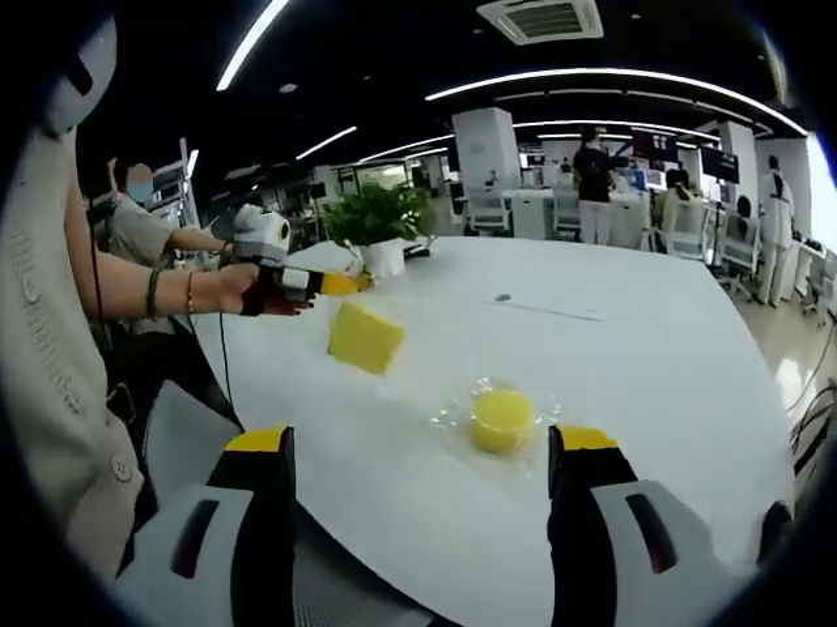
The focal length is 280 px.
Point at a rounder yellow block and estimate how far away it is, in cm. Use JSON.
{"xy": [501, 425], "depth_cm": 29.5}
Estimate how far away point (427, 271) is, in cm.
94.5
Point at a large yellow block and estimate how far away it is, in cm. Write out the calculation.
Pixel: (364, 340)
Edges: (333, 325), (394, 353)
Apparent size = √((394 - 333)² + (353 - 325)²) = 67 px
Actual size ≈ 8.4 cm
Distance = focal length × actual size / apparent size = 280 × 8.4 / 67 = 35.1 cm
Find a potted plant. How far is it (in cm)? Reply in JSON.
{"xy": [373, 218], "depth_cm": 78.5}
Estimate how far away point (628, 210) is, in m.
2.227
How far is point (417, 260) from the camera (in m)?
1.077
